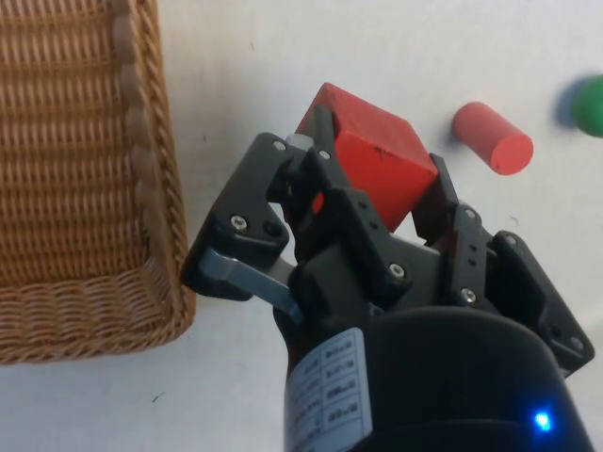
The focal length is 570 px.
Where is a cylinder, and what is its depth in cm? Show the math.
Pixel: (492, 138)
Edges: (478, 154), (506, 121)
Size in the image = sqrt((506 - 478)**2 + (154 - 121)**2) = 43 px
Physical size ~ 2.7 cm
Distance from the camera = focal length * physical size / size in the image = 570 * 2.7 / 43 = 35.8 cm
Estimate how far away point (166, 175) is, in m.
0.323
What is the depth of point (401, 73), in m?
0.386
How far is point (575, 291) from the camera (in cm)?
52.1
